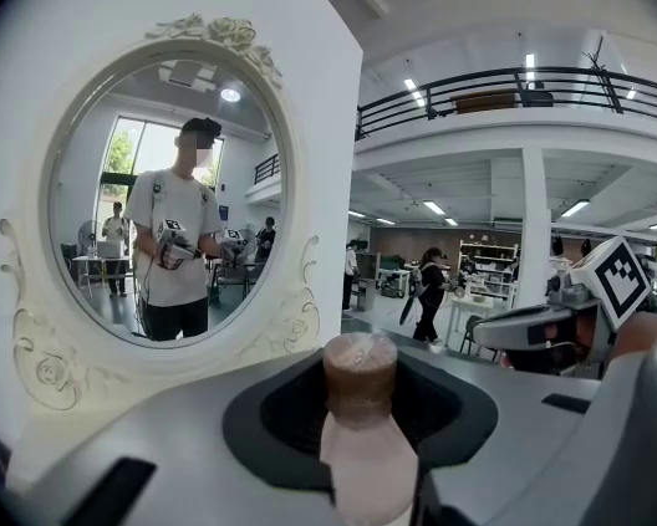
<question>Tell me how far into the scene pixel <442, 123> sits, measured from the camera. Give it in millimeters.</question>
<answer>Somewhere near 1617 mm.</answer>
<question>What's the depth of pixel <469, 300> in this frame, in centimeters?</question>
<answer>Roughly 224.6 cm from the viewpoint.</answer>
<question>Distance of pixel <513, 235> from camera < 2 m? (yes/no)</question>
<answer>no</answer>
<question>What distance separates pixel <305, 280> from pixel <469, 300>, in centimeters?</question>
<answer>Roughly 279.3 cm.</answer>
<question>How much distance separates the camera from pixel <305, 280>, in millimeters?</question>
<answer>It's 456 mm away.</answer>
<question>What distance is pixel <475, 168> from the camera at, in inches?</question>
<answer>That's 85.7 in.</answer>
